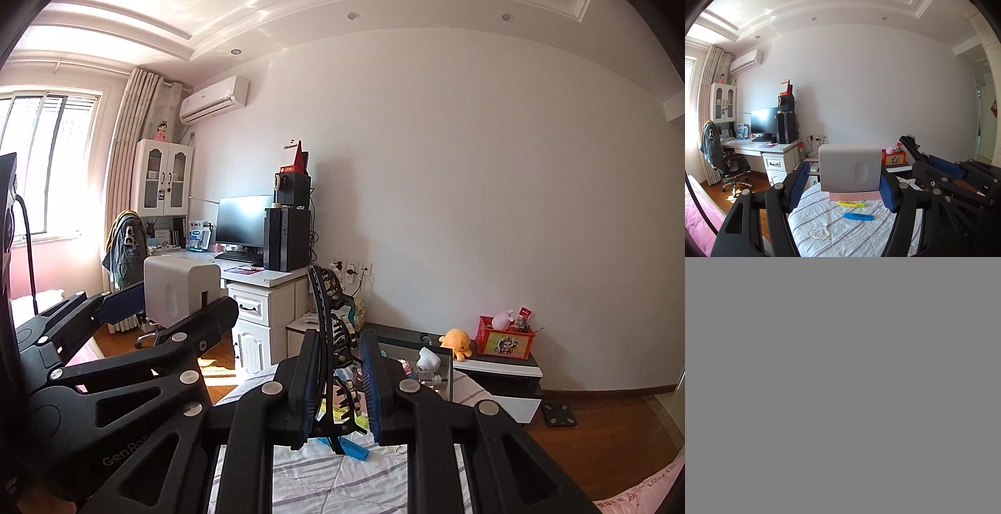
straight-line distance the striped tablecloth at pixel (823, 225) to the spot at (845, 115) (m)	1.40
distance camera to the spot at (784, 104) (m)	1.33
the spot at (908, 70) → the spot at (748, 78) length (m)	2.73
